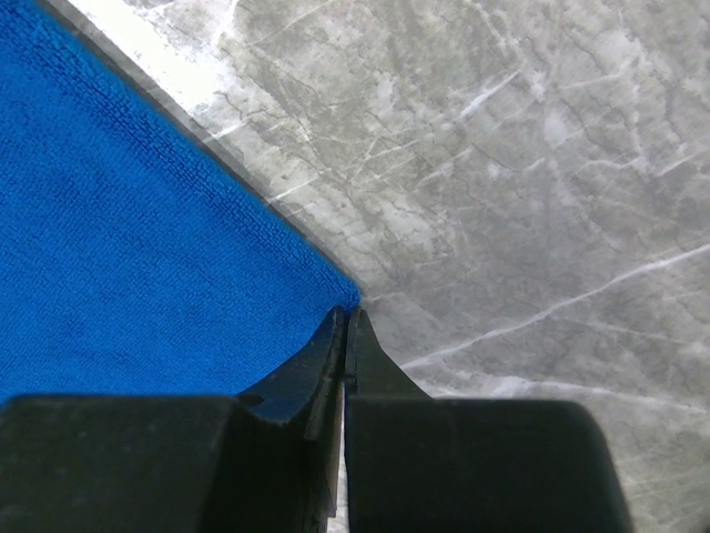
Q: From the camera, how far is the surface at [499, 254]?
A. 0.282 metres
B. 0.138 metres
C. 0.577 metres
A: B.
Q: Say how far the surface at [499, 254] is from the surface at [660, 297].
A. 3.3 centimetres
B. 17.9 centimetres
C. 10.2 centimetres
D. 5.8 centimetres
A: D.
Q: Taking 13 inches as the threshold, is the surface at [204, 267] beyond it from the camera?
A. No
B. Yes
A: A.
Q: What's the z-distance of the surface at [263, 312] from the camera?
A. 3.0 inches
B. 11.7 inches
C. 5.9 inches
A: C.
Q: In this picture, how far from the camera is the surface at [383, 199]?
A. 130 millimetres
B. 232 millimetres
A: A.
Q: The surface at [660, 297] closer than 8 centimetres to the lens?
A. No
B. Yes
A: A.
